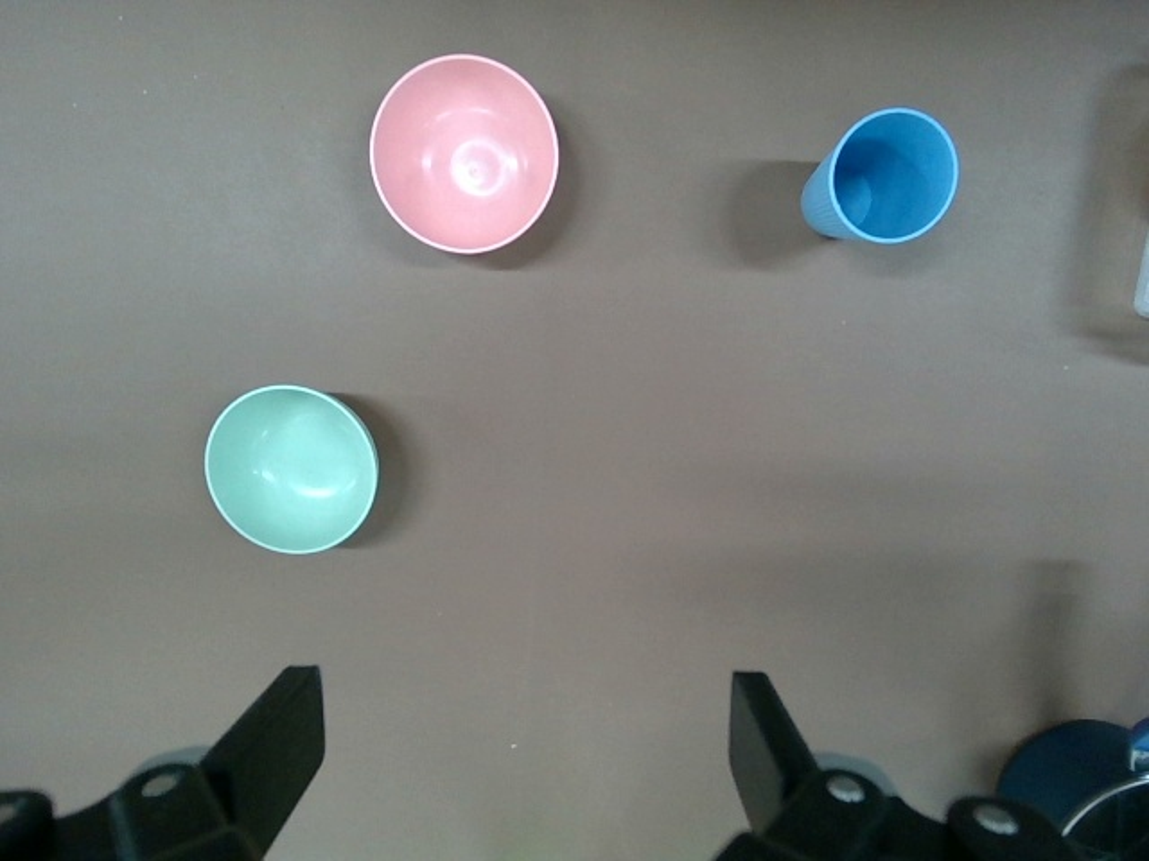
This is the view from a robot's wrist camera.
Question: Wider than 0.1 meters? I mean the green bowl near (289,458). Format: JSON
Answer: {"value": true}

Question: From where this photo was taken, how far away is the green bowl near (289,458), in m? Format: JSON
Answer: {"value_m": 0.583}

